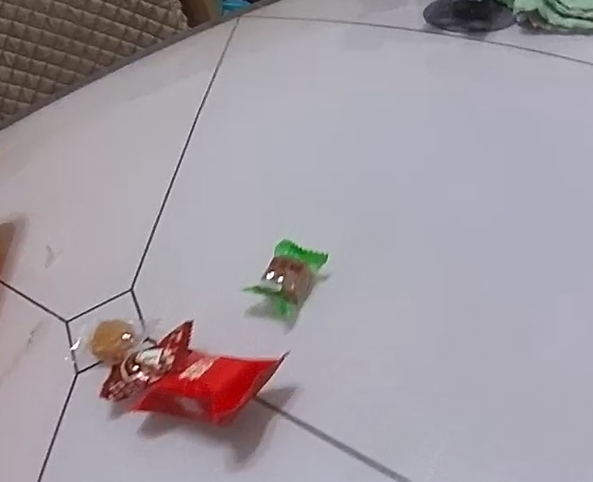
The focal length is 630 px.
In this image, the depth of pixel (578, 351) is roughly 27.3 centimetres.
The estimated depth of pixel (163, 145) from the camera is 48.5 centimetres.
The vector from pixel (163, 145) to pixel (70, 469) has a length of 27.6 centimetres.
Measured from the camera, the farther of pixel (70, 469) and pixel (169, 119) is pixel (169, 119).
